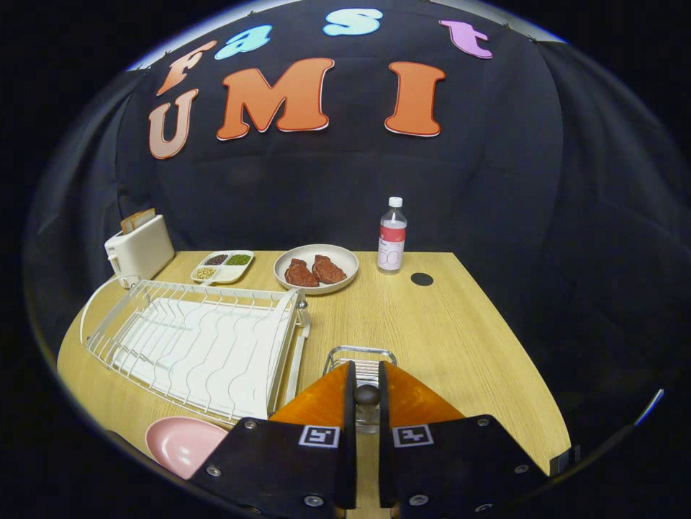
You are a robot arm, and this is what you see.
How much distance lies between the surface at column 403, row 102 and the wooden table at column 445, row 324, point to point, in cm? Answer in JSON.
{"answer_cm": 59.4}
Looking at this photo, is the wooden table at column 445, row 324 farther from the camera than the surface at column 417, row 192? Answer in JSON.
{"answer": false}
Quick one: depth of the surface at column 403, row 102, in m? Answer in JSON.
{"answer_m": 0.456}
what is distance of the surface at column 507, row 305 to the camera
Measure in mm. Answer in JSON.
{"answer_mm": 658}
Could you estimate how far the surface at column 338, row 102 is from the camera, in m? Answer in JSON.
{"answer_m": 0.477}
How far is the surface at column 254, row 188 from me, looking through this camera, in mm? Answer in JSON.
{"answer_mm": 631}
